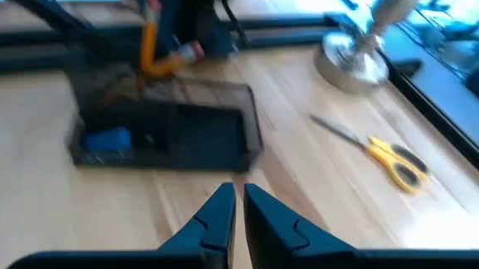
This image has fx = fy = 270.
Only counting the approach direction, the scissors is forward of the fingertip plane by 261 millimetres.
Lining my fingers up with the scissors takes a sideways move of 266 millimetres to the right.
